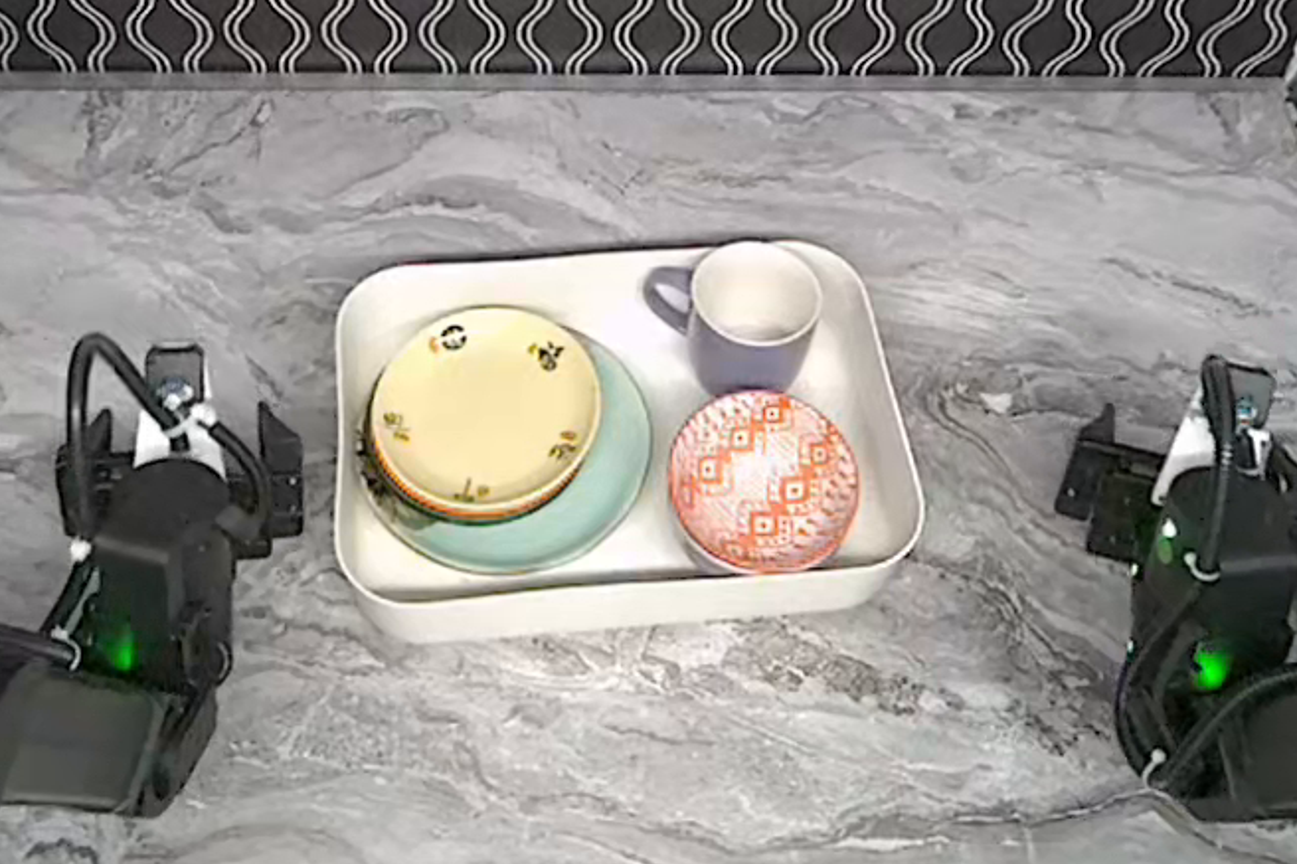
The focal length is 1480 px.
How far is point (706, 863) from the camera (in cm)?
84.4
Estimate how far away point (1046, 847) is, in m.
0.851
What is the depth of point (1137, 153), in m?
1.190
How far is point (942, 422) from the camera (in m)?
1.028
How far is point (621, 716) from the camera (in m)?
0.895
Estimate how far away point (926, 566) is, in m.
0.959
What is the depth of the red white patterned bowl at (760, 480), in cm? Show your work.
Actual size ~ 11.7 cm
Edges: (694, 414), (827, 547)
Size in pixels = sqrt((827 - 694)**2 + (547 - 414)**2) = 188 px
Distance = focal length * actual size / size in pixels = 1480 * 11.7 / 188 = 92.1 cm
